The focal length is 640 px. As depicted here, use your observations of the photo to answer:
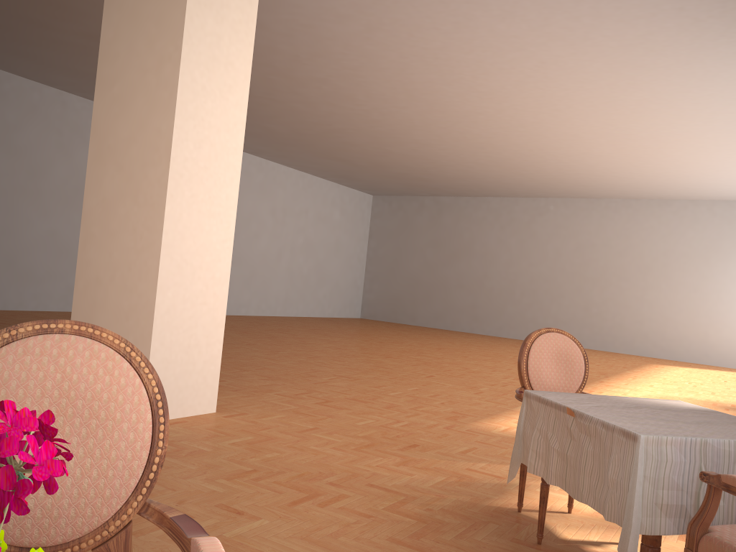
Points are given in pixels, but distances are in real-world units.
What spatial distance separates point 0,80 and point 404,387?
874 centimetres

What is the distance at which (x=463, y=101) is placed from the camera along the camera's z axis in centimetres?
972

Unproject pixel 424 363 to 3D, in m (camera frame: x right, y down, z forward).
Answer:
(0.84, 1.18, 9.45)

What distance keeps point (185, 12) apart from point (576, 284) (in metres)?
14.7

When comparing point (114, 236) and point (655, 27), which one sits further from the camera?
point (655, 27)

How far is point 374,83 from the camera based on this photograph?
9.27 m

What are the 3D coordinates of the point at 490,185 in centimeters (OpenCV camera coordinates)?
(319, -257, 1660)

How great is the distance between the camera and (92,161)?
463 cm

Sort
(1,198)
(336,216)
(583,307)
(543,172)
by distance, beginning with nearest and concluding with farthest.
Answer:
1. (1,198)
2. (543,172)
3. (583,307)
4. (336,216)

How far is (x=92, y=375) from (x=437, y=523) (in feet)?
7.16

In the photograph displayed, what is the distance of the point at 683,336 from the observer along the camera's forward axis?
15680mm

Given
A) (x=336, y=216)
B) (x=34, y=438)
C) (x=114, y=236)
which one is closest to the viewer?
(x=34, y=438)

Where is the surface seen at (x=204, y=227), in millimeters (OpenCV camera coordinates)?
(-1152, -396, 4490)

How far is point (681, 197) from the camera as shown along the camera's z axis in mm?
15572

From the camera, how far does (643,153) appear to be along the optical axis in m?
11.7

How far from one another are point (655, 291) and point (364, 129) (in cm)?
891

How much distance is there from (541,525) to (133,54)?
395 centimetres

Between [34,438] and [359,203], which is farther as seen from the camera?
[359,203]

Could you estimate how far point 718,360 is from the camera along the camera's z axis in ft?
50.1

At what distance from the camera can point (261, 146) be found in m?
14.7

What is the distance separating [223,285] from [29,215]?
8222 mm

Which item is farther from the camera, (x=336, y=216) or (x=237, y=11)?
(x=336, y=216)

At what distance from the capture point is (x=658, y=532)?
1.97 meters
